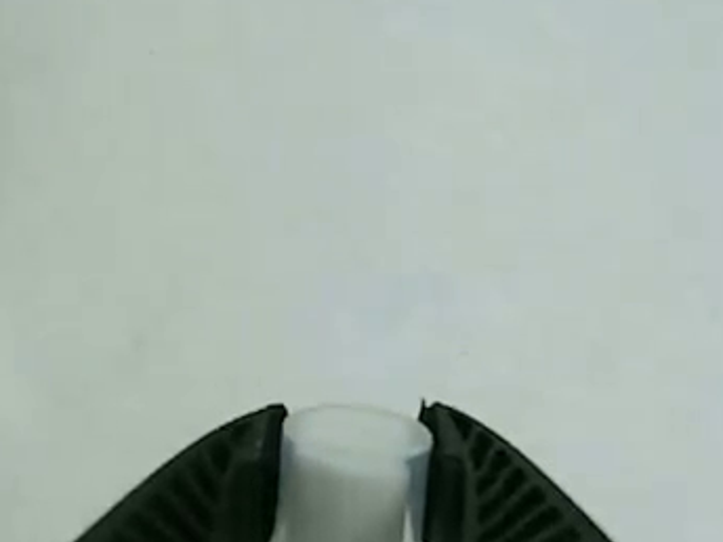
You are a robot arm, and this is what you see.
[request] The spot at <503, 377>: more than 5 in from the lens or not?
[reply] yes
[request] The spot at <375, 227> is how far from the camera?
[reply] It's 26.6 cm away.
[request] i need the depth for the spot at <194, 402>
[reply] Roughly 24.6 cm.
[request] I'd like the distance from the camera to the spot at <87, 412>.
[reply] Approximately 23.5 cm.
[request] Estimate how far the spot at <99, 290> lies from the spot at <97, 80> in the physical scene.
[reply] 5.1 cm
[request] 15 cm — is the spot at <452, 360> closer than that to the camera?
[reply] no
